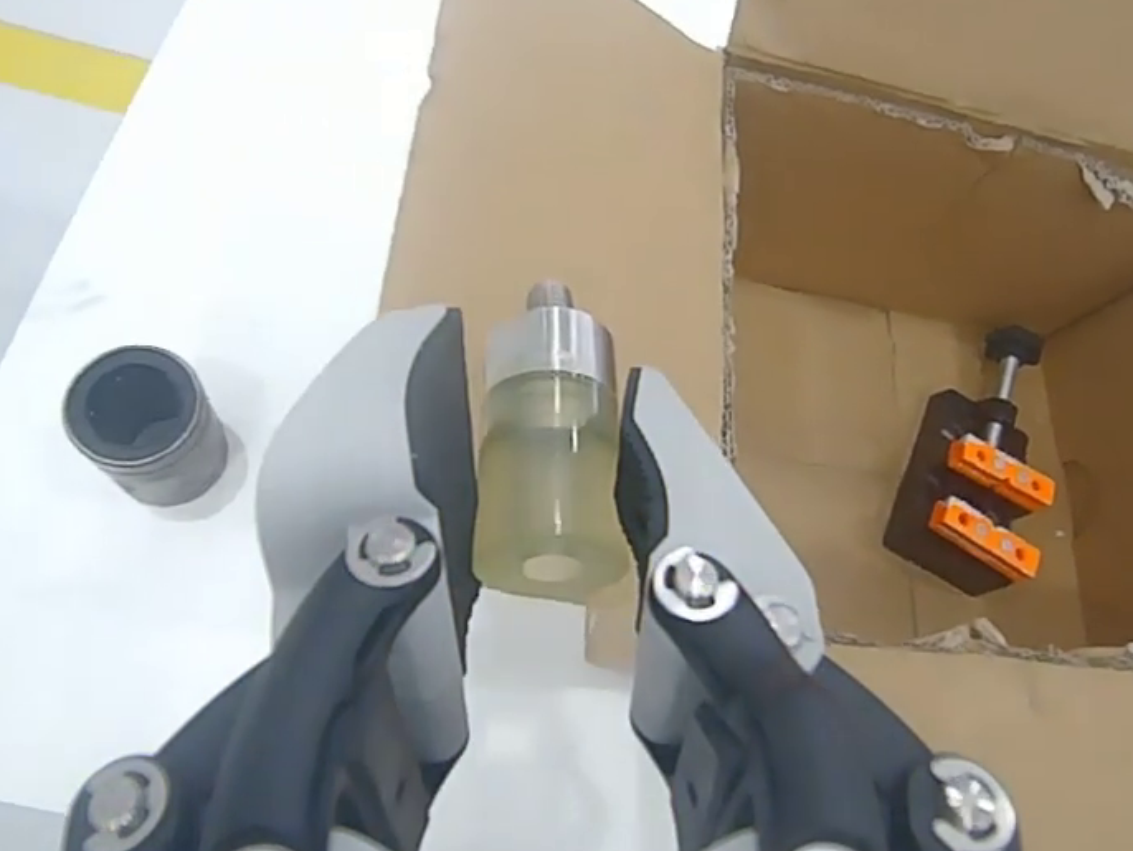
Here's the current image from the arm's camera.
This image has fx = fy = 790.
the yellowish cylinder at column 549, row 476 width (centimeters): 2
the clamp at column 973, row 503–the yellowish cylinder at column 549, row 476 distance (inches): 15
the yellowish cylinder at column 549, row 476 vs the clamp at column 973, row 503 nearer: yellowish cylinder
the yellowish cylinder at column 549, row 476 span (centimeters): 5
